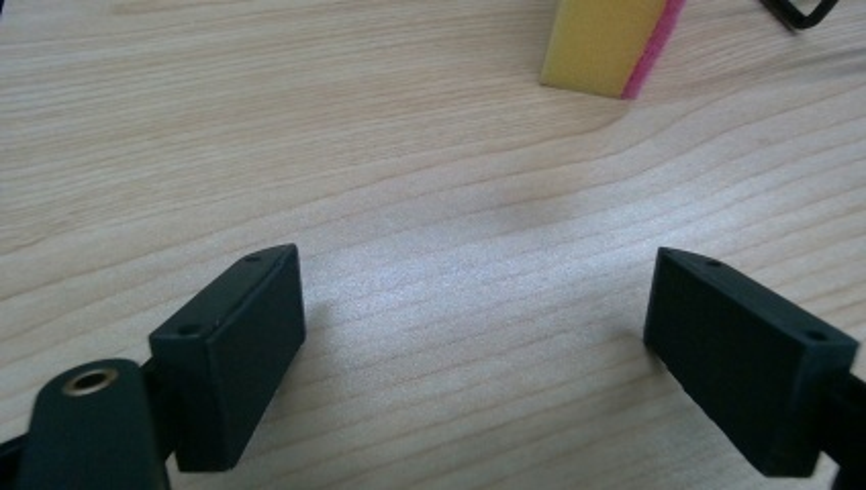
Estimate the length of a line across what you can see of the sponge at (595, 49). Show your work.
True span: about 3.1 cm
Edge pixels: (548, 49), (662, 49)
Span in the image = 662 - 548 = 114 px
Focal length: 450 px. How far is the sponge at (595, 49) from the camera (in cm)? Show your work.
Distance from the camera = focal length * true span / span in the image = 450 * 3.1 / 114 = 12.2 cm
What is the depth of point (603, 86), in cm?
13.7
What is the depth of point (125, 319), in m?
0.105
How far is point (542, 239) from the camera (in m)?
0.116
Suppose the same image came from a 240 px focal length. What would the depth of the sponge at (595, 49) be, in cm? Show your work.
Distance from the camera = focal length * true span / span in the image = 240 * 3.1 / 114 = 6.5 cm
